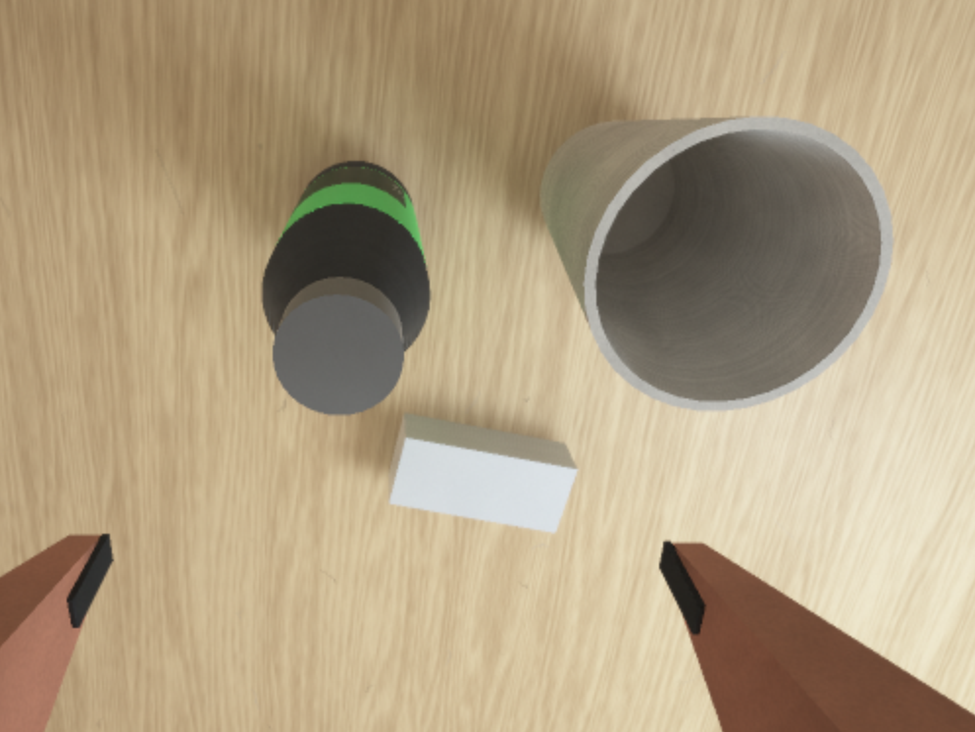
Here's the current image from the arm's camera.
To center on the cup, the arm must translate right.
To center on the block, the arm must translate right.
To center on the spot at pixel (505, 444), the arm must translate right.
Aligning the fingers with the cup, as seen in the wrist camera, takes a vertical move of 21mm up.
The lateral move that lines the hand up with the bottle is 10mm to the left.
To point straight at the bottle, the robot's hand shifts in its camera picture up.
